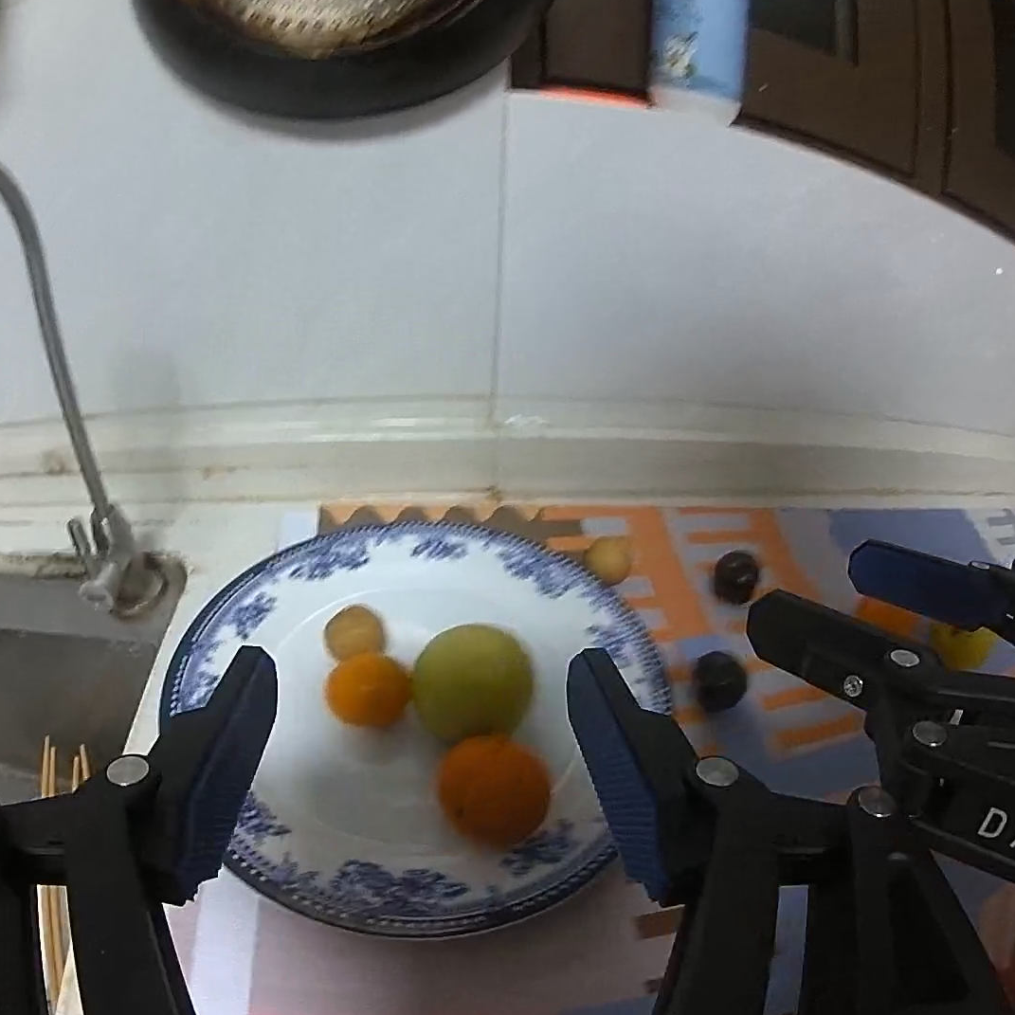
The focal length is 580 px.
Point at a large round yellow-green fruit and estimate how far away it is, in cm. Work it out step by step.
Pixel: (473, 676)
Edge pixels: (413, 691), (532, 671)
Apparent span = sqrt((532 - 413)^2 + (691 - 671)^2) = 121 px
Actual span ≈ 4.6 cm
Depth = focal length * actual span / apparent span = 580 * 4.6 / 121 = 22.0 cm
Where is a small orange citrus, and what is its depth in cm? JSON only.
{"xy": [494, 783], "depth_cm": 18.4}
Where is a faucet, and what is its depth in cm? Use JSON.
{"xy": [125, 582], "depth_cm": 29.5}
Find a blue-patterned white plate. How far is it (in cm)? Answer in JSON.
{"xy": [346, 838], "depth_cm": 18.3}
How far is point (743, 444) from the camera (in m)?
0.35
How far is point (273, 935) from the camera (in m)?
0.16
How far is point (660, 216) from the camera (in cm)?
28.1
